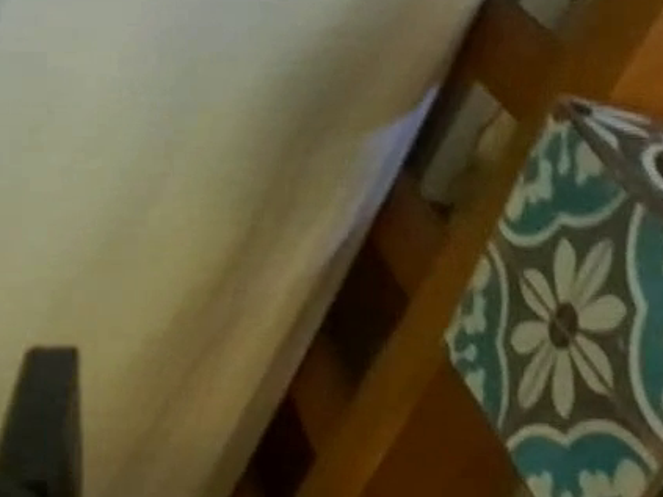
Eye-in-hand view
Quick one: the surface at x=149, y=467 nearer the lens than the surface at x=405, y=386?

No.

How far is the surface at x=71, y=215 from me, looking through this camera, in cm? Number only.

49.1

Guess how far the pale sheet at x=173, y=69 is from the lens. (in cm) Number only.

47.5

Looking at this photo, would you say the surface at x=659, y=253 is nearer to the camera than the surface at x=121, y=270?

Yes.

